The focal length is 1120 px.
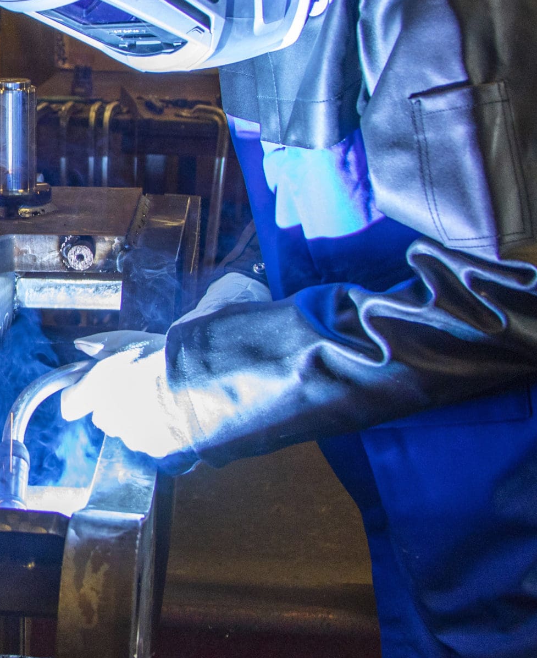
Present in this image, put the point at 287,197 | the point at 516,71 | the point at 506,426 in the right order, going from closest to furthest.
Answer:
the point at 516,71, the point at 506,426, the point at 287,197

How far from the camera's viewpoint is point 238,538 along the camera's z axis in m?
2.01

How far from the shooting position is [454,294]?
91 cm

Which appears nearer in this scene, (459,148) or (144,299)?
(459,148)

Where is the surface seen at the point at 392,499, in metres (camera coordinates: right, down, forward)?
(0.13, 0.17, 1.14)

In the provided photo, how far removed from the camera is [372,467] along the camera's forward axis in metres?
1.15

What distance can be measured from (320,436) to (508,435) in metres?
0.17

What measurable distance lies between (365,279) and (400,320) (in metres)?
0.23

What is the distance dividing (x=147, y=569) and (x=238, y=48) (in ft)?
1.60

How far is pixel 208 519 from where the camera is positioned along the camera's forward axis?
2.18 m

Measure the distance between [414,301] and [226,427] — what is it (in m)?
0.21

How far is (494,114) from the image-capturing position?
87cm

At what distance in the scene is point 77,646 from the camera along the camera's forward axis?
0.81 meters

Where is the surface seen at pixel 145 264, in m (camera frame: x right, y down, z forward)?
(-0.15, -0.08, 1.40)

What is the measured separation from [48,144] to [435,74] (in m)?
3.07

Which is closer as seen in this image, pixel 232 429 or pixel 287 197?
pixel 232 429

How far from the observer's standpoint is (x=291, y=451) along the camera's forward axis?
8.42 feet

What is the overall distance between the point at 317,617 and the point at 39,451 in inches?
19.1

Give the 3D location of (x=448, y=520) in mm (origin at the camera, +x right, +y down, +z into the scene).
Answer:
(176, 185, 1105)

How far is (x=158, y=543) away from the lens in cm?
107

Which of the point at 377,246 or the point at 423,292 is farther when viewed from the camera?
the point at 377,246

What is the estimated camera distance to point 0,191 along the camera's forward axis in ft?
4.68

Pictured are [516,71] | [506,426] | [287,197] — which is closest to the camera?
[516,71]
